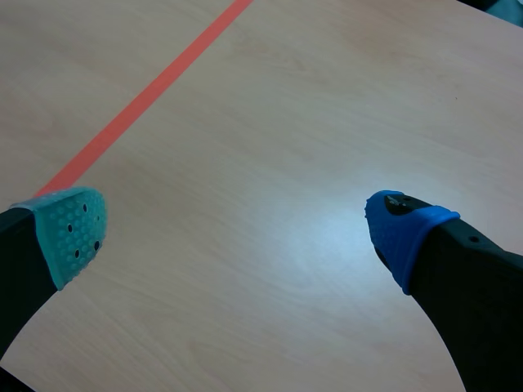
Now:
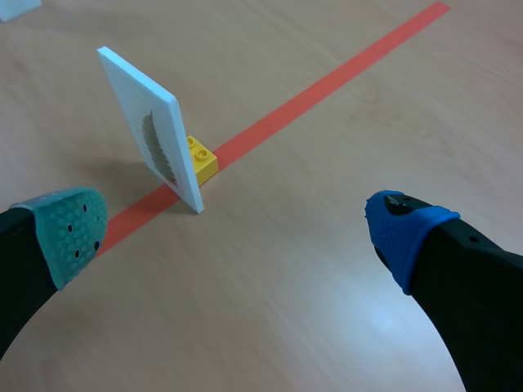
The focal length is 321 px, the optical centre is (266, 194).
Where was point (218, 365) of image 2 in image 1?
[179, 234]
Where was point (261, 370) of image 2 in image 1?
[208, 228]
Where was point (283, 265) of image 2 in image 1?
[206, 165]
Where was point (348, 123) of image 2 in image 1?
[229, 62]
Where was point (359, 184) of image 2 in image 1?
[245, 102]
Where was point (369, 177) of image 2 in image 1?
[252, 96]
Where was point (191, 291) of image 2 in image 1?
[146, 196]
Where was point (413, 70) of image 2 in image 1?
[268, 16]
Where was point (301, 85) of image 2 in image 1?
[187, 40]
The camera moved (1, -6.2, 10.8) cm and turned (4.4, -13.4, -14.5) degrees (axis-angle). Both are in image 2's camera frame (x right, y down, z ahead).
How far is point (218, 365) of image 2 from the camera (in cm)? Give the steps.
In image 1: (179, 234)
Lens distortion: small
Without the rotation = (179, 234) rotated by (-4.4, 13.4, 14.5) degrees = (245, 244)
Parallax in y = 244 − 365 = -121 px
Pixels from centre = 244 − 194 = 50 px
Depth = (focal length × move down − pixels from centre × move ahead) / parallax = (321 × (-6.2) − 50 × 10.8) / (-121) = (-1990.2 − 540) / (-121) = -2530.2 / (-121) = 20.9 cm
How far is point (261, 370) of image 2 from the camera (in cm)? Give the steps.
In image 1: (208, 228)
Lens distortion: small
Without the rotation = (208, 228) rotated by (-4.4, 13.4, 14.5) degrees = (273, 246)
Parallax in y = 246 − 370 = -124 px
Pixels from centre = 246 − 194 = 52 px
Depth = (focal length × move down − pixels from centre × move ahead) / parallax = (321 × (-6.2) − 52 × 10.8) / (-124) = (-1990.2 − 561.6) / (-124) = -2551.8 / (-124) = 20.6 cm
